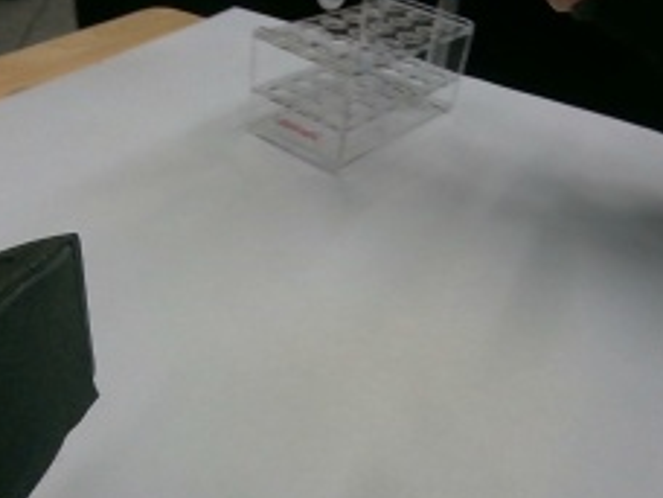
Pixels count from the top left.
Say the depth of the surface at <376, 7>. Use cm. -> About 47.7 centimetres.
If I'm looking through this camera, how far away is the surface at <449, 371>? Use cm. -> About 28.9 centimetres.
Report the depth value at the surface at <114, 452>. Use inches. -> About 9.3 inches.
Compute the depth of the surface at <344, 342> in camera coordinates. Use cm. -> About 29.5 centimetres.
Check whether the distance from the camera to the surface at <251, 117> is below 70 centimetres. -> Yes.
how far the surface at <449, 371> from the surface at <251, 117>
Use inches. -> About 10.0 inches.
